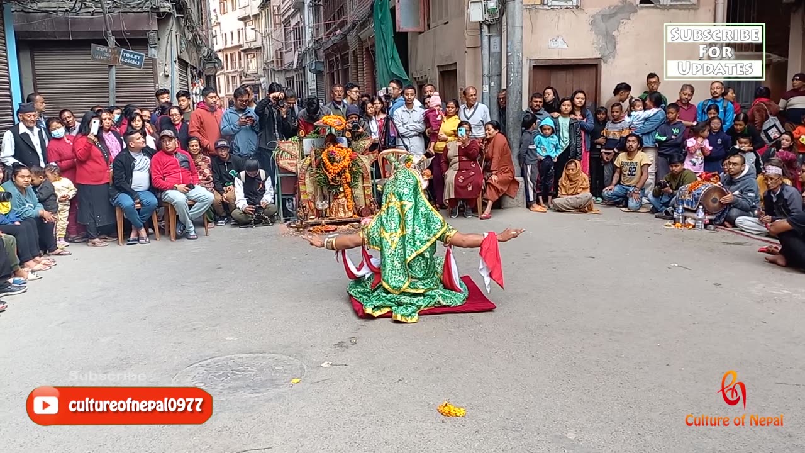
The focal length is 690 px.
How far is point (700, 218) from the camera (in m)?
8.414
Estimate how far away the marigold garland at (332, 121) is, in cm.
864.1
